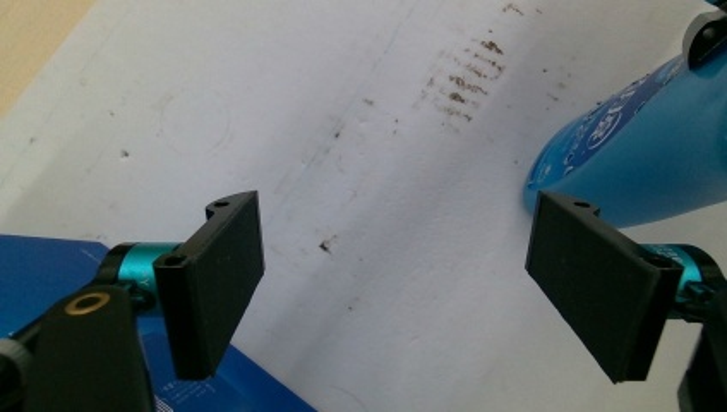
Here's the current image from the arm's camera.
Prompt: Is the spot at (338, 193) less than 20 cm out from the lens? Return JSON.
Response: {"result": false}

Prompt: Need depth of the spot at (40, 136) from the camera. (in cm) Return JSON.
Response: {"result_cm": 26.5}

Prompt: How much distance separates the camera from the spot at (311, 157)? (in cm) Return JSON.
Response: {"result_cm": 25.5}

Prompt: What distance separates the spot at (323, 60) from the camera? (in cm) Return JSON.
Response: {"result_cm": 26.5}

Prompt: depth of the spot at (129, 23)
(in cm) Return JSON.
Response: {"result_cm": 27.4}

